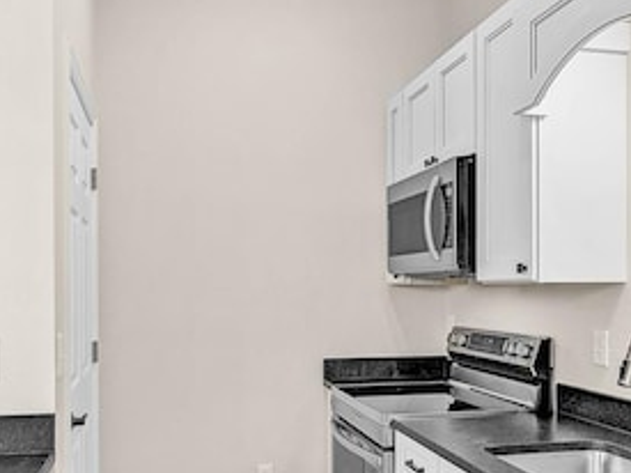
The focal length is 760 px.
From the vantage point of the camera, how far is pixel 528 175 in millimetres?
2288

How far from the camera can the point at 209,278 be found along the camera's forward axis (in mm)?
3519

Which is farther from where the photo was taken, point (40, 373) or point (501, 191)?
point (501, 191)

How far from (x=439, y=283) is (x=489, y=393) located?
0.74m

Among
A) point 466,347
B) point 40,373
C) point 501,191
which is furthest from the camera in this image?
point 466,347

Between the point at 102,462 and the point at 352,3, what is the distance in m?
2.44

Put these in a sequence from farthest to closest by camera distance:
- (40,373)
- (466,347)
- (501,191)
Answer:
(466,347) > (501,191) > (40,373)

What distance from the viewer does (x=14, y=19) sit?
2.01 m

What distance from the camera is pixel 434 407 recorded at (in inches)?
124

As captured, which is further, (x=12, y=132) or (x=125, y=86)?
(x=125, y=86)

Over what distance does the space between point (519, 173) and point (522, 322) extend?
0.83 metres

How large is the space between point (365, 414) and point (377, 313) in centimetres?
91

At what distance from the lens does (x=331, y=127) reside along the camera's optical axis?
12.1 ft

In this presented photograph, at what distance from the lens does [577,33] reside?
6.21 feet

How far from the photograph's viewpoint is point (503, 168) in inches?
96.4

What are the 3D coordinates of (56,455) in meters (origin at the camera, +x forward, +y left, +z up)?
(2.02, 0.69, -0.59)

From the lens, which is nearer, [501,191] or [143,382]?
[501,191]

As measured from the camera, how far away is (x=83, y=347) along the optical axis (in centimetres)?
285

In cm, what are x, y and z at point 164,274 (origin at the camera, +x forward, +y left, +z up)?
(347, 69, -18)

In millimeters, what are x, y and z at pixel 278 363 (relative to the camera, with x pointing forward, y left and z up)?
(3563, 173, -604)

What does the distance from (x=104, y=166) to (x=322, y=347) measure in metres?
1.29

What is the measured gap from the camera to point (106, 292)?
11.2 feet

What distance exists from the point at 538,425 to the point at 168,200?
1.92 meters
